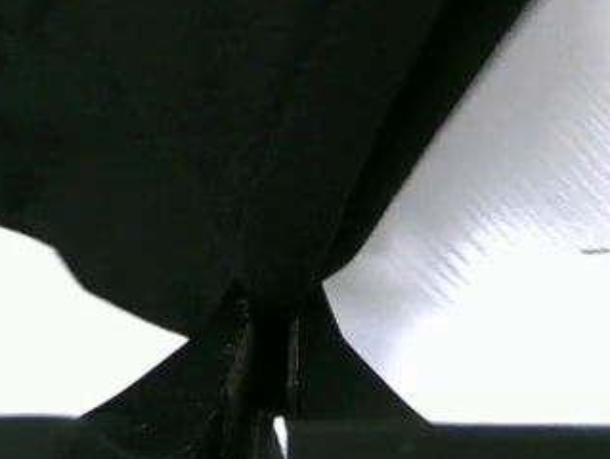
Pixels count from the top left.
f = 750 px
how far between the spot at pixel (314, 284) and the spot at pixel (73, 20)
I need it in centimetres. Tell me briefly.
Looks like 13.2 cm.
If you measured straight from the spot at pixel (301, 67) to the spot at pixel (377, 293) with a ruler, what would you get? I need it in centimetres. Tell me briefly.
Around 8.0 cm.
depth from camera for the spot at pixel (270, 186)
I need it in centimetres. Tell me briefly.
The depth is 19.2 cm.
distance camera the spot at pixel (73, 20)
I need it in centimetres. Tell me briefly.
Somewhere near 21.9 cm.
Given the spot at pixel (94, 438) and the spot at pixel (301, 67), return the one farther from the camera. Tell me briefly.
The spot at pixel (301, 67), it's more distant.
